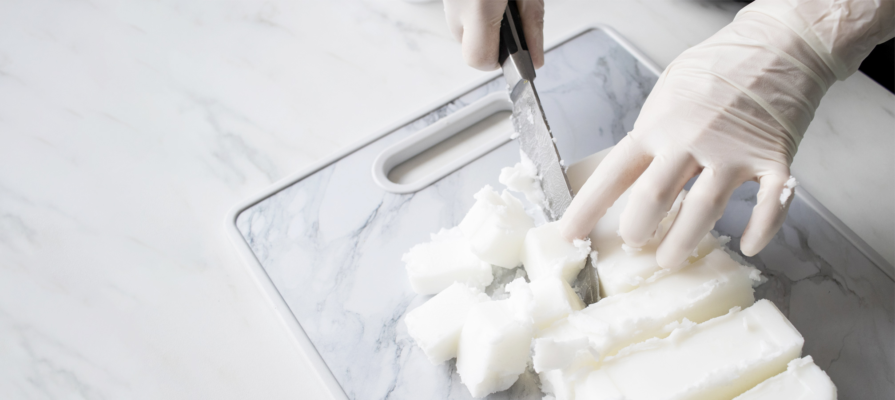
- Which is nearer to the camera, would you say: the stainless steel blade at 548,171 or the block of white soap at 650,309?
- The block of white soap
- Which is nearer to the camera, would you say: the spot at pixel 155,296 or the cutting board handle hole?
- The spot at pixel 155,296
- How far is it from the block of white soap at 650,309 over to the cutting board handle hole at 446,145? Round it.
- 19 cm
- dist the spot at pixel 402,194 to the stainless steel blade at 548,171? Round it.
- 10 cm
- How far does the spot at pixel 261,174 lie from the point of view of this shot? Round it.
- 42 cm
